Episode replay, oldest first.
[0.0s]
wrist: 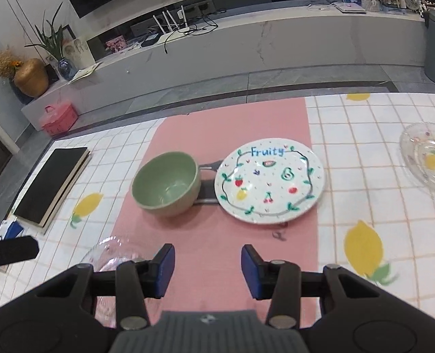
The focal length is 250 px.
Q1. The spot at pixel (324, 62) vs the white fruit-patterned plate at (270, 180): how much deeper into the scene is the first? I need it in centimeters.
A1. roughly 88.6 centimetres

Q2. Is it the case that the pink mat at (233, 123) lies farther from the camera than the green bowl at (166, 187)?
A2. yes

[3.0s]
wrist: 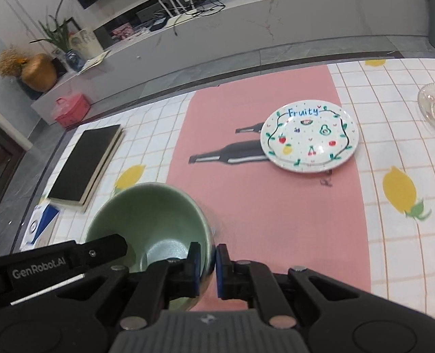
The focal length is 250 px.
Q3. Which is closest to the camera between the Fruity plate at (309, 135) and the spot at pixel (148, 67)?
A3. the Fruity plate at (309, 135)

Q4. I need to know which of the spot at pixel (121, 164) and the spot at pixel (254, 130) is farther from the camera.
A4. the spot at pixel (121, 164)

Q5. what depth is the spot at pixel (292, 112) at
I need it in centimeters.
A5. roughly 38.5 centimetres

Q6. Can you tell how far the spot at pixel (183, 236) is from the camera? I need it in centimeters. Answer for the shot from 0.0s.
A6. roughly 31.9 centimetres

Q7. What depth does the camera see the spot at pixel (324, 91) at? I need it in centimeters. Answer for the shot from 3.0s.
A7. roughly 39.9 centimetres

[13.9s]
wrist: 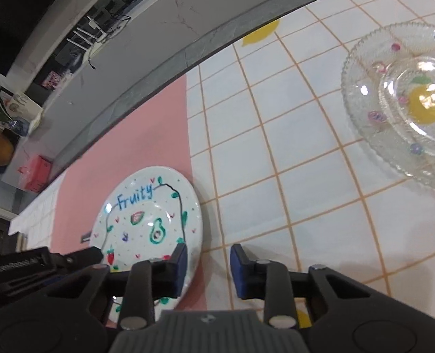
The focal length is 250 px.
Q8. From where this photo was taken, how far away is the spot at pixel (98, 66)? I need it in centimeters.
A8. roughly 114.7 centimetres

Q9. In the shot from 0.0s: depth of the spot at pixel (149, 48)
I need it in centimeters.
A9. roughly 132.4 centimetres

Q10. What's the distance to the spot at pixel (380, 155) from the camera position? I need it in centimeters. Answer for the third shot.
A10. roughly 13.6 centimetres

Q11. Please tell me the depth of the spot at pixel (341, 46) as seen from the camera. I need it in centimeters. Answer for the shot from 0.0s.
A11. roughly 112.1 centimetres

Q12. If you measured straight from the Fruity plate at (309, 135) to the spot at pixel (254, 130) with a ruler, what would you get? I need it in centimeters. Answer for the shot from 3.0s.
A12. roughly 9.1 centimetres

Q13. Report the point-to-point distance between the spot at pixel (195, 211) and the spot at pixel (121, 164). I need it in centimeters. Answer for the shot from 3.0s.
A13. roughly 38.8 centimetres

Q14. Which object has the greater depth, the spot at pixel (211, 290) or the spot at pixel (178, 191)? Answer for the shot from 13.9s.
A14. the spot at pixel (178, 191)

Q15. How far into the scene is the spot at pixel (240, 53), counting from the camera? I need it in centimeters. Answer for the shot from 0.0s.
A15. roughly 128.5 centimetres

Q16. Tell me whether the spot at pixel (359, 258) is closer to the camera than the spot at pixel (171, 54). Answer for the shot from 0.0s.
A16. yes

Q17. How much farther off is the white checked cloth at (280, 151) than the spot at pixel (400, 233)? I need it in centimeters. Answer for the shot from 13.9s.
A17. roughly 6.5 centimetres

